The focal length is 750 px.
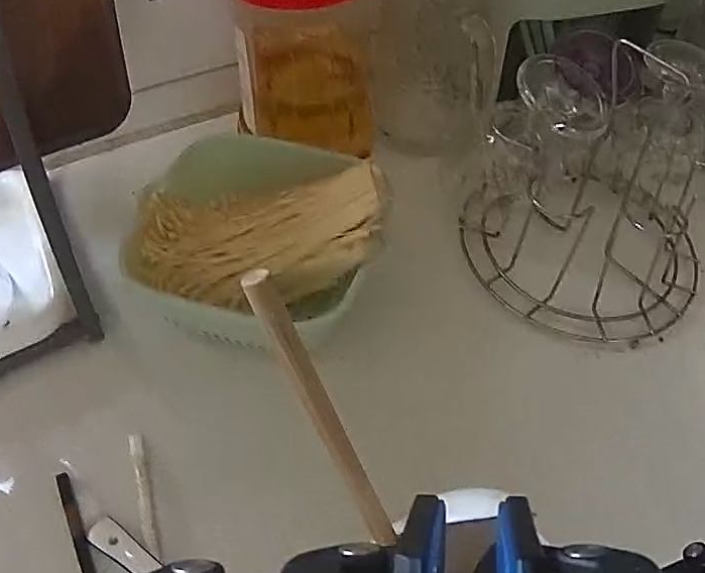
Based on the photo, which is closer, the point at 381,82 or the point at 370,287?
the point at 370,287

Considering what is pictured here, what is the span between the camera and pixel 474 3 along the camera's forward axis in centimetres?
49.3

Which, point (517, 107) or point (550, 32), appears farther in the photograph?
point (550, 32)

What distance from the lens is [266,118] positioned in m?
0.500

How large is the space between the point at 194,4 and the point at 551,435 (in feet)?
1.230

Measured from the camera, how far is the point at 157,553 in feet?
1.204

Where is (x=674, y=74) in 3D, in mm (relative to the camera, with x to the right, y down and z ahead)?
(201, -140, 441)

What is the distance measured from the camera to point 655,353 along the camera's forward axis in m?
0.456

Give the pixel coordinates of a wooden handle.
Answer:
[323,413]

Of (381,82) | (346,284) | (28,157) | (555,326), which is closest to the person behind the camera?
(28,157)

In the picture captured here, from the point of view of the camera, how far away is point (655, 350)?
457 millimetres

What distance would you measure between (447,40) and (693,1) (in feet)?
0.630

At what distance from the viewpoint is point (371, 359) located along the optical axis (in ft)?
1.471

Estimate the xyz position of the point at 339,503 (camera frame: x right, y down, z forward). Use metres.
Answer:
(-0.009, 0.114, 0.389)

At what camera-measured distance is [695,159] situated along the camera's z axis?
467mm

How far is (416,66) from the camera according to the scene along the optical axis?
1.735ft

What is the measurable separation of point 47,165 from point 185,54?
13.2cm

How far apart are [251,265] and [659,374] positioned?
25.8 cm
